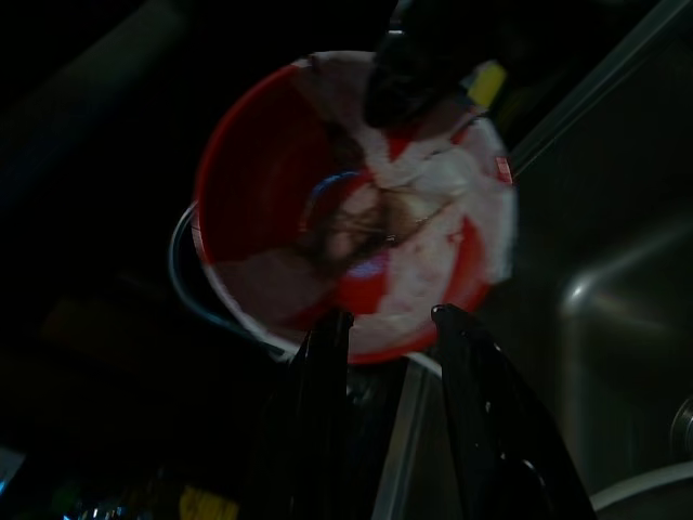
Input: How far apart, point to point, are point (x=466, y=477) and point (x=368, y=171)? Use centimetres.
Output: 20.5
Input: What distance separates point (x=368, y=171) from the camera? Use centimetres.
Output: 25.7
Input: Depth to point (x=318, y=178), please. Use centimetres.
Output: 25.7
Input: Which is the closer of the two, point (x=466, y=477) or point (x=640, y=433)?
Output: point (x=466, y=477)
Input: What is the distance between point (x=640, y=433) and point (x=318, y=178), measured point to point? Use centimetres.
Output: 40.0
